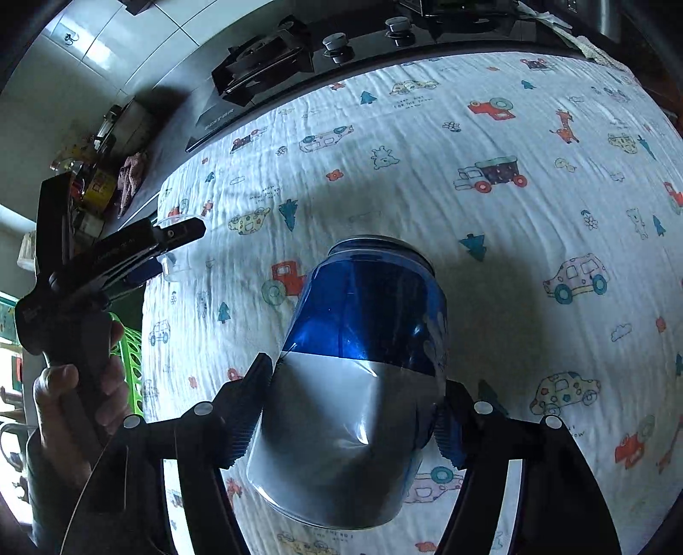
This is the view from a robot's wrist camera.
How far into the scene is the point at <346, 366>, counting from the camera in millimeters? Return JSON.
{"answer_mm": 82}
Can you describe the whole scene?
A blue and silver cylindrical container is between the jaws of a black gripper, above a white cloth with a childlike print. A hand on the left holds another black gripper-like device. Behind the cloth are a dark stove with knobs and a white tiled wall.
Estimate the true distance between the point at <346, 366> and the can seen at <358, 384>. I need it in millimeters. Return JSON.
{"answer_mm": 7}
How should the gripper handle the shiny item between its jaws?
Grip it evenly on both sides with gentle pressure so that it is neither dented nor dropped.
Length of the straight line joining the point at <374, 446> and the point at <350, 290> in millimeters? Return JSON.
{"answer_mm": 50}
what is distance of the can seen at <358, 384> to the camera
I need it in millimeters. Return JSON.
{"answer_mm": 79}
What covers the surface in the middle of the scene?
It is covered by a white cloth printed with colorful cars, trees and animals.
